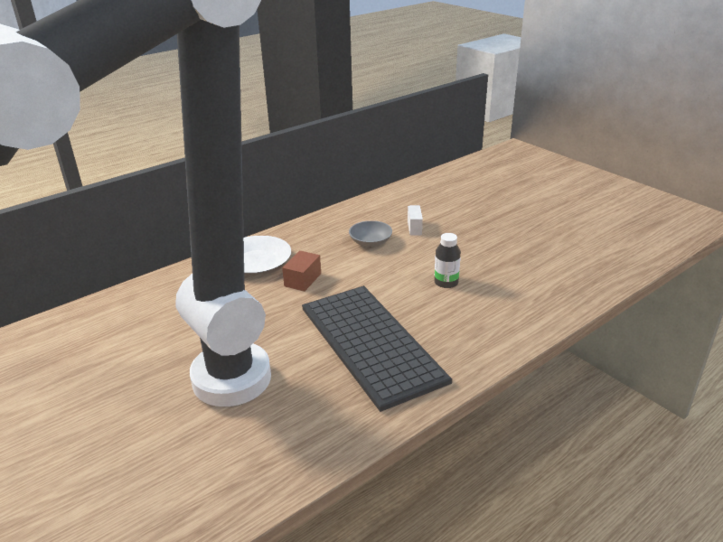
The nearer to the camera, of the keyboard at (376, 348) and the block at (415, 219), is the keyboard.
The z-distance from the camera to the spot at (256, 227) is 5.3 ft.
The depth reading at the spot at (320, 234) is 4.7 ft.
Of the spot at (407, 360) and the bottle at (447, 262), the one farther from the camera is the bottle at (447, 262).
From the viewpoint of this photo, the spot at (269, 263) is 4.4 ft away.
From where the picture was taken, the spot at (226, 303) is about 3.0 ft away.
